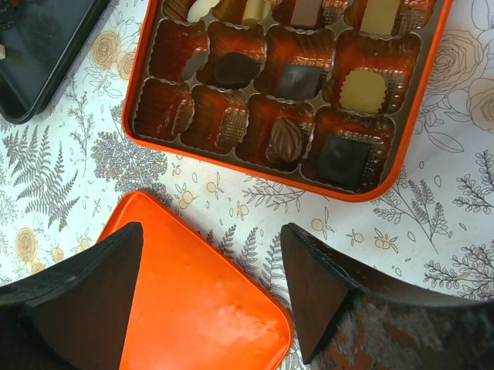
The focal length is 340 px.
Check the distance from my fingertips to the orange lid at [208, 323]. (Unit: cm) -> 14.7 cm
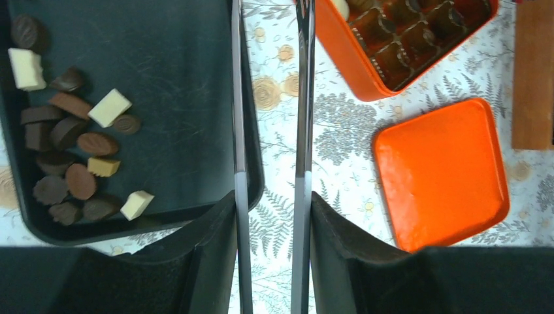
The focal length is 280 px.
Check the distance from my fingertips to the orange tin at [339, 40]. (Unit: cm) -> 22.5 cm
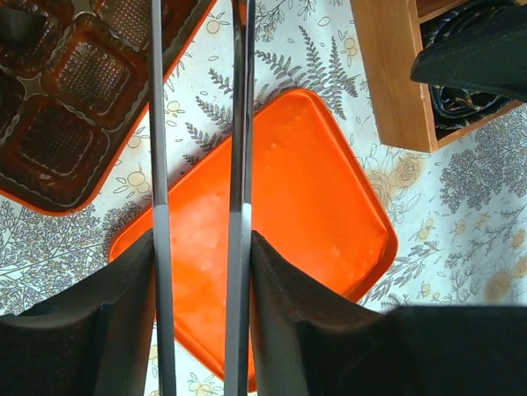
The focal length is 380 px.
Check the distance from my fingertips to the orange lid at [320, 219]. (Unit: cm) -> 17.6 cm
